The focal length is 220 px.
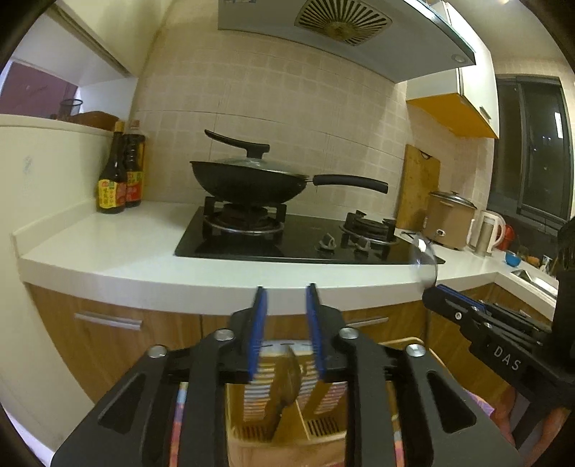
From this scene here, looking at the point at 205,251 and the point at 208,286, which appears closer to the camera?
the point at 208,286

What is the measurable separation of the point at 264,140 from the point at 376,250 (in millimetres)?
582

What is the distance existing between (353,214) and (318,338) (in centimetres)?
66.2

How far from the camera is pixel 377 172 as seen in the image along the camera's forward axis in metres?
0.976

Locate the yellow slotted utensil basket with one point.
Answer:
[323, 427]

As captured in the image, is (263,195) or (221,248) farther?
(263,195)

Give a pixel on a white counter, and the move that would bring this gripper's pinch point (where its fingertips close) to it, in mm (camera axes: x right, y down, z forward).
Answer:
(144, 272), offset (-209, 16, 142)

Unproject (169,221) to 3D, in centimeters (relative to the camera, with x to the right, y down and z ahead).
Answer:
(-31.0, -4.4, 52.3)

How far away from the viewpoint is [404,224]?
41.52 inches

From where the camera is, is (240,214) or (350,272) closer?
(350,272)

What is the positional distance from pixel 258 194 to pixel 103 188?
467mm

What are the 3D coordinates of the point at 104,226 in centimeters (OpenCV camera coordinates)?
(-44.6, -2.9, 40.0)

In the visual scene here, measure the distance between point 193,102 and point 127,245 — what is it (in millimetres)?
630

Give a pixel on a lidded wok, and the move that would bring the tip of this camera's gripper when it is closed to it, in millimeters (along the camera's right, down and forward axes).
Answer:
(247, 180), offset (-83, -158, 318)

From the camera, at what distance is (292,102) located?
30.51 inches

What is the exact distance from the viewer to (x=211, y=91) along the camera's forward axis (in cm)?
67.7

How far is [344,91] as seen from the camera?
0.806 metres

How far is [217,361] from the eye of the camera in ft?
0.205

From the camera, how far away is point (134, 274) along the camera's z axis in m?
0.260

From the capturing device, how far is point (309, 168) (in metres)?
0.886
